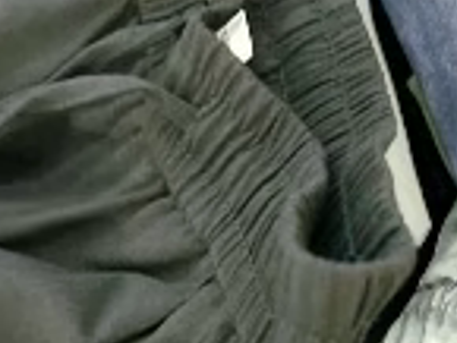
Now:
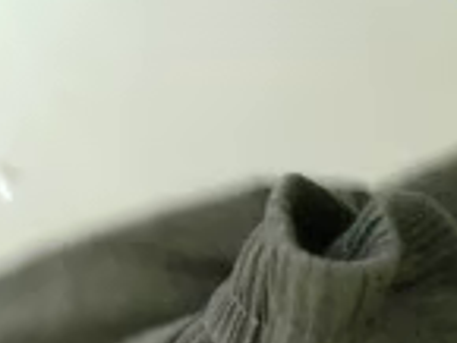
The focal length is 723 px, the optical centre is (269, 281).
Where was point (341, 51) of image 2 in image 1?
out of view
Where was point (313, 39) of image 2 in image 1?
out of view
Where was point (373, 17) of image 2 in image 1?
out of view
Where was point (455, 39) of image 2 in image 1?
out of view
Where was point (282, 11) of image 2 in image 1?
out of view
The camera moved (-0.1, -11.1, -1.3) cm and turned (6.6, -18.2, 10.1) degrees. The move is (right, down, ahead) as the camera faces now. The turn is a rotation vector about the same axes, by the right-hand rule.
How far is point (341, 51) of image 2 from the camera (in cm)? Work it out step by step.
Match in image 1: out of view, so can't triangulate
Estimated depth ≈ 30.0 cm
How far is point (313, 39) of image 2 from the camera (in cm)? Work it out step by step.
Match in image 1: out of view, so can't triangulate
Estimated depth ≈ 30.4 cm
